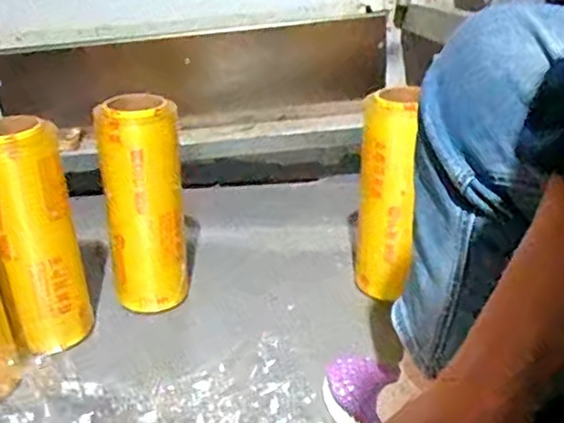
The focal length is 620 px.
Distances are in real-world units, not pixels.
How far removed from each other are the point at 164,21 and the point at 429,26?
0.493 meters

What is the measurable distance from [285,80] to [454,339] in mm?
1370

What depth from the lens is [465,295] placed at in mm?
507

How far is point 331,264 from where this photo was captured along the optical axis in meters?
1.069

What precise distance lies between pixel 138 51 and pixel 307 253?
711 mm

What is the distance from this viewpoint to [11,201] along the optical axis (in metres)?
0.749

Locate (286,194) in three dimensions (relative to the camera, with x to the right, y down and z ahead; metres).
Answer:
(0.009, -0.034, 1.253)

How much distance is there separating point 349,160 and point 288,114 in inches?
6.12

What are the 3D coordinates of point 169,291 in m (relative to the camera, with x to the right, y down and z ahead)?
(-0.170, 0.120, 0.925)

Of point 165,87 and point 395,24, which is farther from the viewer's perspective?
point 165,87

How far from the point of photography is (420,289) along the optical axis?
56.9cm

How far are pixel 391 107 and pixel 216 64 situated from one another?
1.084 meters

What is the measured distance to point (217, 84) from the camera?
1880 mm

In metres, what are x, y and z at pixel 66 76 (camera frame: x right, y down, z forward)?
(-0.485, -0.304, 1.373)

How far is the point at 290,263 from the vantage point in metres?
1.082

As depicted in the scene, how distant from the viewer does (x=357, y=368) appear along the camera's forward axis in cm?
75.0

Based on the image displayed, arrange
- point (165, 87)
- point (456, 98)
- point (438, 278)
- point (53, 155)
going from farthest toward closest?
point (165, 87)
point (53, 155)
point (438, 278)
point (456, 98)

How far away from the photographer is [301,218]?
1181mm

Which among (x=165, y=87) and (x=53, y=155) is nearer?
(x=53, y=155)

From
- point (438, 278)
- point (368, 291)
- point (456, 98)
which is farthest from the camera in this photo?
point (368, 291)

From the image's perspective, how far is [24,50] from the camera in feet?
3.899

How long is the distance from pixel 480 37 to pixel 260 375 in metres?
0.459
